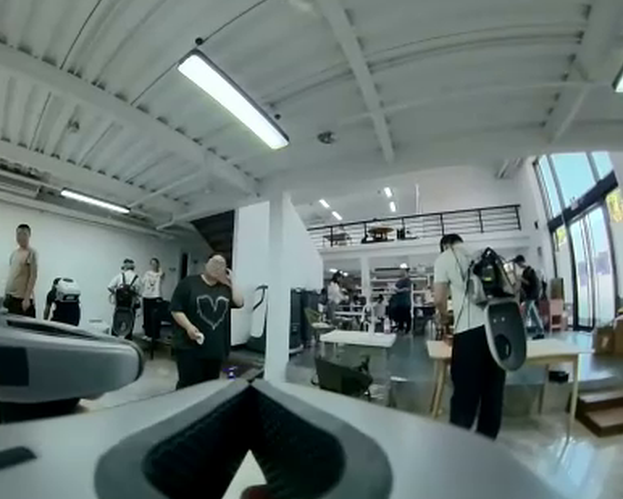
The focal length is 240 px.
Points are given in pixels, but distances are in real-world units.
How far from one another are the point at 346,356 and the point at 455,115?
2.389 m

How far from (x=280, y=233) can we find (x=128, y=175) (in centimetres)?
220.4

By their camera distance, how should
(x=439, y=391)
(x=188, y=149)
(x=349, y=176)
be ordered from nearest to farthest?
1. (x=439, y=391)
2. (x=188, y=149)
3. (x=349, y=176)

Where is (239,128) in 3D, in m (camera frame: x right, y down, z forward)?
(-0.631, -1.153, 2.090)

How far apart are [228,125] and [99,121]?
126.5 cm

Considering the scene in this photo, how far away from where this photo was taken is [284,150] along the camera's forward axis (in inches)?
99.82

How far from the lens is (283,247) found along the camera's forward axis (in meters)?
2.935

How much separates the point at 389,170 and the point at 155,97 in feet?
7.621

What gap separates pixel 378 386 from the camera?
203.6 centimetres

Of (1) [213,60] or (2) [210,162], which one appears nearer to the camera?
(1) [213,60]

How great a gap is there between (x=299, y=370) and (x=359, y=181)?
7.373ft

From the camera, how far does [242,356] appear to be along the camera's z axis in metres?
2.972

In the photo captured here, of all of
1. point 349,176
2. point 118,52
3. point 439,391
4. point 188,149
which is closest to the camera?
point 118,52

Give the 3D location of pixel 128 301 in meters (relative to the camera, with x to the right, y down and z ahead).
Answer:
(-2.496, 0.718, 2.683)

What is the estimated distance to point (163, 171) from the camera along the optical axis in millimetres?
2665

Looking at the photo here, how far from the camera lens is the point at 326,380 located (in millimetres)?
1846

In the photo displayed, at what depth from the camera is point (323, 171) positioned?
2.822m

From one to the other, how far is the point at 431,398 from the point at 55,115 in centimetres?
444.9

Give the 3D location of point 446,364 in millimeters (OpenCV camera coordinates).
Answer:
(1012, 805, 1639)

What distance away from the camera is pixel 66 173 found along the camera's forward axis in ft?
6.523

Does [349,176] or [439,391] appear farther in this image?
[349,176]

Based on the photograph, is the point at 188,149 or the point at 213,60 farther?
the point at 188,149

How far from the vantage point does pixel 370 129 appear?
2245 millimetres
